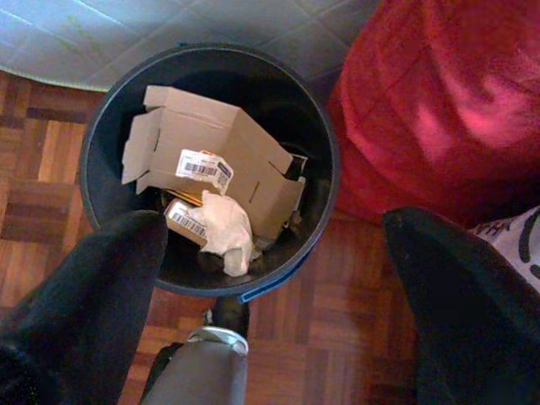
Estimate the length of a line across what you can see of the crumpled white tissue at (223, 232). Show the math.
Real size ≈ 6.1 cm
Opposite edges: (206, 237), (249, 225)
Size in pixels = √((249 − 206)² + (237 − 225)²) = 45 px
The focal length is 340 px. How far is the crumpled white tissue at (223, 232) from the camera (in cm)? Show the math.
Depth = focal length × real size ÷ size in pixels = 340 × 6.1 ÷ 45 = 46.1 cm
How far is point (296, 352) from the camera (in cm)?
64.3
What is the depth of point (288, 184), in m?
0.476
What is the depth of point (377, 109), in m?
0.340
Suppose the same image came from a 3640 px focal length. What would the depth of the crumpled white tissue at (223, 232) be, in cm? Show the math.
Depth = focal length × real size ÷ size in pixels = 3640 × 6.1 ÷ 45 = 493.4 cm
